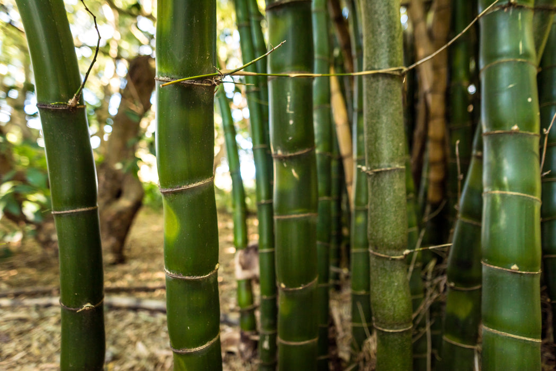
Query: Give the 3D distance separating the bamboo stalk at 239,232 and the yellow bamboo stalk at 342,133. I need it in millimeters. Leave out the unit.
Result: 445
Query: What distance separates the yellow bamboo stalk at 342,133 from the camera (millimeters)? Leave out the unit.
Result: 1259
Query: Depth estimate for the bamboo stalk at 239,232, please. I need it in millimeters. Leave out the unit.
Result: 1189
